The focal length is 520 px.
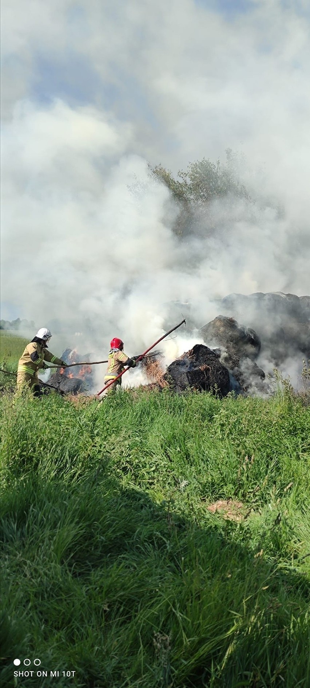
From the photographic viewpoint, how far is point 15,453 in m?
4.11

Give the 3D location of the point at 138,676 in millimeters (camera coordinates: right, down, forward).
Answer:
(-81, 1623, 2537)

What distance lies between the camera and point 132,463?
5.05 meters

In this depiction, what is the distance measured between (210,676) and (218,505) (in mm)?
2117

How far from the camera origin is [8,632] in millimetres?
2363

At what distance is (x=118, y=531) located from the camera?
3.65 m

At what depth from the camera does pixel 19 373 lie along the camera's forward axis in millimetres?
9398

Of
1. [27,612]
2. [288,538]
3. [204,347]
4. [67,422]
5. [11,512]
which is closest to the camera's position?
[27,612]

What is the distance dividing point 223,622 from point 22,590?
3.57 feet

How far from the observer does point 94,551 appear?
338 centimetres

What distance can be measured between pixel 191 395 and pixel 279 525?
4.01m

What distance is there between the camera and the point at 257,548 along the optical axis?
3.46m

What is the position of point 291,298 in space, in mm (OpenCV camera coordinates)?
(4544, -1505, 17375)

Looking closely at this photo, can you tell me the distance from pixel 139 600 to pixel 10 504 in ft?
3.40

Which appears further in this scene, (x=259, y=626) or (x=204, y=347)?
(x=204, y=347)

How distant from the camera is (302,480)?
5074 millimetres

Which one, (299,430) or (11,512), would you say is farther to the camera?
(299,430)

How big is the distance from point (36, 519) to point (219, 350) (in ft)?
32.3

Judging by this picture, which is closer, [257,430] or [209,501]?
[209,501]

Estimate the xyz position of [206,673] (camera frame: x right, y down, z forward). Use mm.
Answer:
(261, 1687, 2664)

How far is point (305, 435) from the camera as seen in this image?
6.11 metres

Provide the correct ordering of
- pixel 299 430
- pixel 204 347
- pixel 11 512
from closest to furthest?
pixel 11 512
pixel 299 430
pixel 204 347

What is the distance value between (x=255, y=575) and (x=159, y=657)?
79cm
